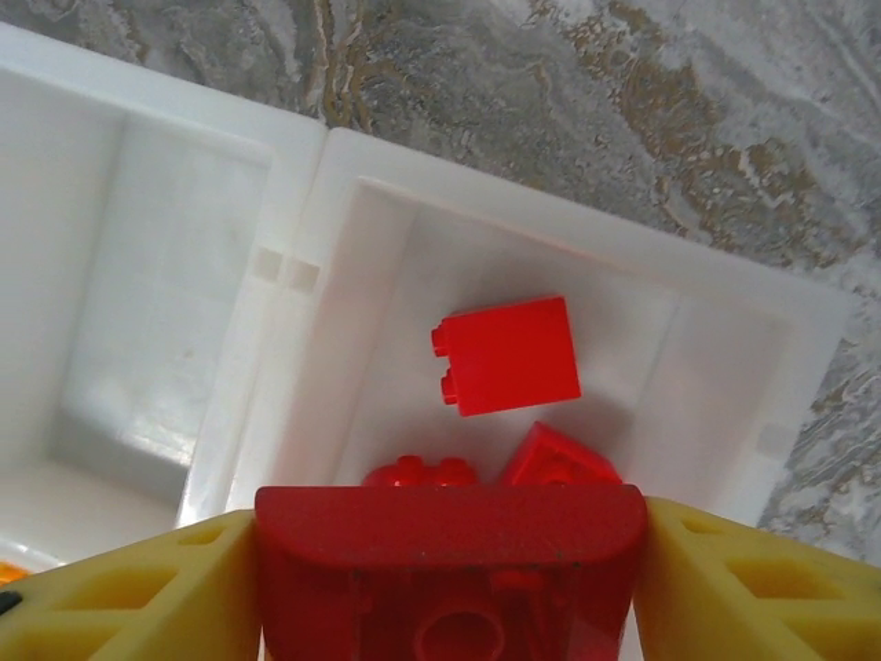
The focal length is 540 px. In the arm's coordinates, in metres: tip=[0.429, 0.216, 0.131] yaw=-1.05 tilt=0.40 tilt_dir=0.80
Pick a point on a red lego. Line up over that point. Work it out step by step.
Red lego: pixel (510, 351)
Going straight down, the gripper lands at: (448, 534)
Error right in the image ≈ 0.011 m
Error up in the image ≈ 0.025 m
Image right, in the arm's axes = (cos(yaw), sin(yaw)) = (cos(-1.05), sin(-1.05)) = (0.498, -0.867)
Image up, in the arm's axes = (-sin(yaw), cos(yaw)) = (0.867, 0.498)
Move = error right · image right + error up · image up = 0.011 · (0.498, -0.867) + 0.025 · (0.867, 0.498) = (0.027, 0.003) m
Target = tip + move = (0.429, 0.216) + (0.027, 0.003) = (0.456, 0.219) m
Distance to move = √(0.027² + 0.003²) = 0.027 m
Lined up before the move (within 0.02 m)? 0.027 ≥ 0.02, so no
